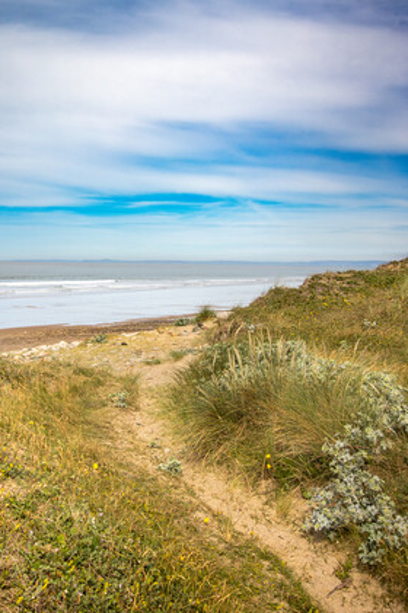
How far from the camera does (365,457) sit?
16.7 feet

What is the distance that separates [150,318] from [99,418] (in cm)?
1435

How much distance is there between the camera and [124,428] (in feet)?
24.0

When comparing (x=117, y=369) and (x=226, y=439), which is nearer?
(x=226, y=439)

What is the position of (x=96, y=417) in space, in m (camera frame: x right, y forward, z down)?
(-1.83, 7.47, 1.87)

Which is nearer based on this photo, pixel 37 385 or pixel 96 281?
pixel 37 385

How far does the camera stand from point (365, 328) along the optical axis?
33.9 ft

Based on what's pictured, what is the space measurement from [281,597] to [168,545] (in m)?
1.00

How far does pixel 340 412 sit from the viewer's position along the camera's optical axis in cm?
563

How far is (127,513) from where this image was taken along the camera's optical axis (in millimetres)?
4101

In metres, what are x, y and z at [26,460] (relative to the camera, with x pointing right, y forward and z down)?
(-1.76, 4.36, 1.53)

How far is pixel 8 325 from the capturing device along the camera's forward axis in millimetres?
19246

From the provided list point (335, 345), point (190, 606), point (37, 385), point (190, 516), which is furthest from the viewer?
point (335, 345)

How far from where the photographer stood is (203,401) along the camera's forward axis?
702cm

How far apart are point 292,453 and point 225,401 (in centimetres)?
143

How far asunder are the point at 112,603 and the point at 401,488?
3075 millimetres

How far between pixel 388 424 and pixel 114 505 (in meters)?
3.26

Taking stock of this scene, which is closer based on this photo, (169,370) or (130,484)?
(130,484)

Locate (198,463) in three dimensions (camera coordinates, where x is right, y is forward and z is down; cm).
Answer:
(-9, 626, 217)

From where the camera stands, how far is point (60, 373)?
8743mm

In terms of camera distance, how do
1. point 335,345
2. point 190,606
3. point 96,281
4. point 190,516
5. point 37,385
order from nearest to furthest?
point 190,606 < point 190,516 < point 37,385 < point 335,345 < point 96,281

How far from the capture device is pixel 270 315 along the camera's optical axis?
1217cm

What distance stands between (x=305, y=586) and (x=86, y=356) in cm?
907
